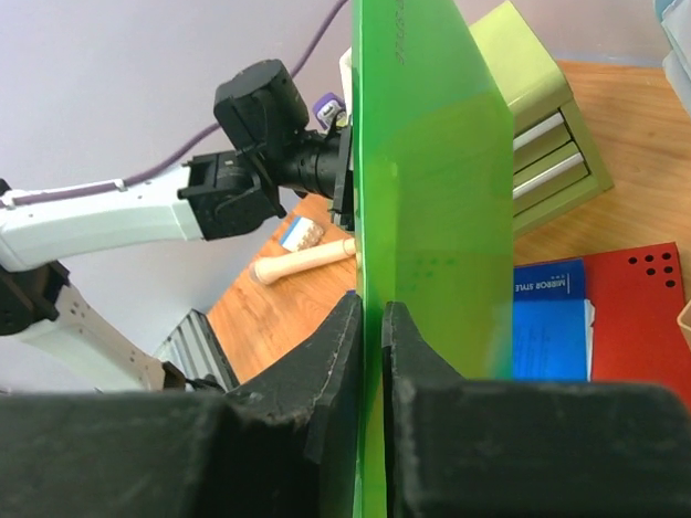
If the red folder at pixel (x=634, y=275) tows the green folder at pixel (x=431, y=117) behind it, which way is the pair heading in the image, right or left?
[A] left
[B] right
[B]
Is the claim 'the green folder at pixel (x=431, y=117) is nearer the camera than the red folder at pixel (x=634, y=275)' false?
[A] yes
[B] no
[B]
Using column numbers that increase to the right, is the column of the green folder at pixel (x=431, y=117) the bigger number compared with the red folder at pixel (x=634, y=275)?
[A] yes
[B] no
[B]
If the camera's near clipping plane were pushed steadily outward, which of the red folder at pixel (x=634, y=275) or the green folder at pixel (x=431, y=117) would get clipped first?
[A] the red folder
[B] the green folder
[B]
